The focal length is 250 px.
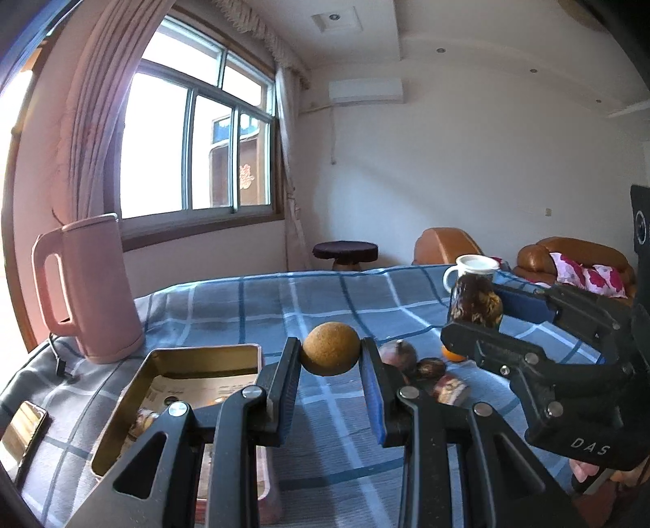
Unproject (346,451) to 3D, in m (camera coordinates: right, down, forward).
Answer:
(0.017, 0.152, 0.184)

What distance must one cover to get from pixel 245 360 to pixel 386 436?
255 millimetres

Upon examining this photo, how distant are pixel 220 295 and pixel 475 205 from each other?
262.3cm

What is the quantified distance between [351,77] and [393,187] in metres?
1.43

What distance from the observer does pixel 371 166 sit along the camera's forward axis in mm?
2428

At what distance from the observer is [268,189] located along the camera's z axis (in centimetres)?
233.8

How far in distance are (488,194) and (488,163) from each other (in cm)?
34.3

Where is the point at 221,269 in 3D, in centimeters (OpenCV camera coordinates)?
(-74.4, -7.7, 164.4)

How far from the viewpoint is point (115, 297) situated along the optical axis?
0.959 ft

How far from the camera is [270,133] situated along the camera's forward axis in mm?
2152

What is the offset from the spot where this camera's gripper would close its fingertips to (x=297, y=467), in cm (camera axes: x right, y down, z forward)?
(-2.5, 12.4, 3.6)

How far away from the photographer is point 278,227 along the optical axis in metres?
2.46

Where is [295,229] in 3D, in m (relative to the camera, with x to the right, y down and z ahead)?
(-0.337, -0.532, 2.572)

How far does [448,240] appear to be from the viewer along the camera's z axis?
1413 millimetres

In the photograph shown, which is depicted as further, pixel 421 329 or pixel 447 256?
pixel 447 256

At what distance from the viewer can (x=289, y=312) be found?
0.45 metres

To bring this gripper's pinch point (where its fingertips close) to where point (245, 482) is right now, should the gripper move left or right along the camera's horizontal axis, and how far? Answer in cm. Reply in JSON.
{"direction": "left", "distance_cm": 1.9}

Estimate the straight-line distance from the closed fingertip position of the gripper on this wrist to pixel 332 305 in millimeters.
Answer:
348

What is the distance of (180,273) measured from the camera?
4.162ft

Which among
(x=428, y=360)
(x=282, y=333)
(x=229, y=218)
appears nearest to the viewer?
(x=428, y=360)

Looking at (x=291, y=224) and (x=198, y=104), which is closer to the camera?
(x=198, y=104)

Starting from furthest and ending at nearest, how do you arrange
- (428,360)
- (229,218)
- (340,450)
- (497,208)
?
(497,208) → (229,218) → (428,360) → (340,450)

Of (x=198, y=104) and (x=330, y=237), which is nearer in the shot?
(x=198, y=104)

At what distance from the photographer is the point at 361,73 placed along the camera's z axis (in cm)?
209.1

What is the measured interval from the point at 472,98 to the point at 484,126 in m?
0.37

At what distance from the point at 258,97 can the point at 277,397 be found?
2.82 metres

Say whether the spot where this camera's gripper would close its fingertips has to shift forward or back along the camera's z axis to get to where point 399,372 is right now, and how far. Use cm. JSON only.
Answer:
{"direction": "back", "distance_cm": 3.9}
